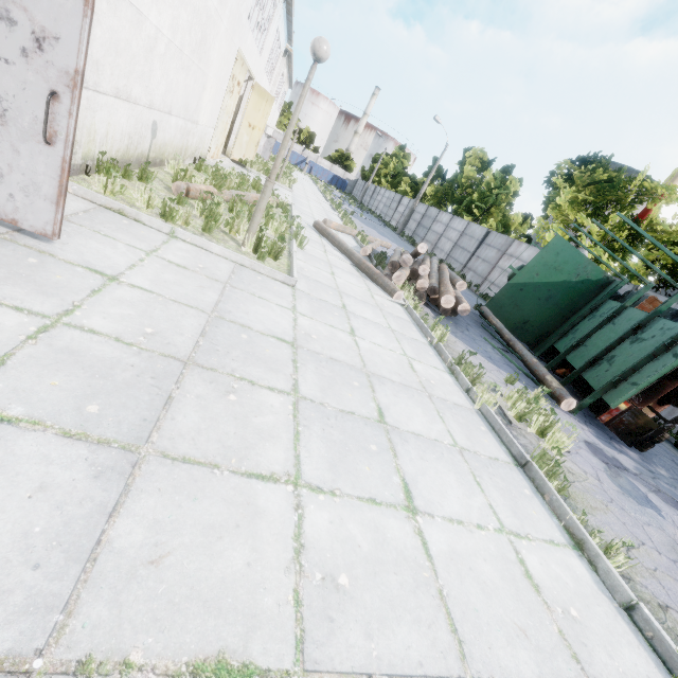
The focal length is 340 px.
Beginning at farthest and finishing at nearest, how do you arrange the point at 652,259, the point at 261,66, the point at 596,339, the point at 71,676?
1. the point at 261,66
2. the point at 652,259
3. the point at 596,339
4. the point at 71,676

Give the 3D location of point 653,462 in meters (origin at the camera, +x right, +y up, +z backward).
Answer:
(6.72, -2.64, -7.25)

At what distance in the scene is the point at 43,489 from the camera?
1.65 metres

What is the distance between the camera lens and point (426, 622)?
6.53 ft

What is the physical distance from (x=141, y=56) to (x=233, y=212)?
311 centimetres

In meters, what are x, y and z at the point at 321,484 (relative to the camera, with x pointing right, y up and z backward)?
(-0.13, -1.07, -2.49)

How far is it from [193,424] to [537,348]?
1248cm

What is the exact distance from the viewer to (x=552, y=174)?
2025cm

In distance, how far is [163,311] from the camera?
3402 millimetres

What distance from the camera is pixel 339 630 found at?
1738mm

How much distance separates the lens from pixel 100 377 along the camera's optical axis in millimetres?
2365

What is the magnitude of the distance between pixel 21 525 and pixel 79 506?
21 centimetres

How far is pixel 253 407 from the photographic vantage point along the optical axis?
285cm

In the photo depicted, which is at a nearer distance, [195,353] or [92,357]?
[92,357]

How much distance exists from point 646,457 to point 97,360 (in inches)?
396

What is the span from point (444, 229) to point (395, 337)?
2558 centimetres

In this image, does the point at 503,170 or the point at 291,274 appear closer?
the point at 291,274

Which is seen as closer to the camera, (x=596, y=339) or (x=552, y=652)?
(x=552, y=652)

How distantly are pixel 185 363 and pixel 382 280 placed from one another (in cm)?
665

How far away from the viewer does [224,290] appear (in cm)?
446

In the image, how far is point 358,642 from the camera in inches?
68.3

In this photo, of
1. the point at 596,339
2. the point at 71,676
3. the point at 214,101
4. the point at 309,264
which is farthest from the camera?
the point at 214,101

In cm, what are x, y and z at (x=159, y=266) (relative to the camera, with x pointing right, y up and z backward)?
(-222, 90, -419)
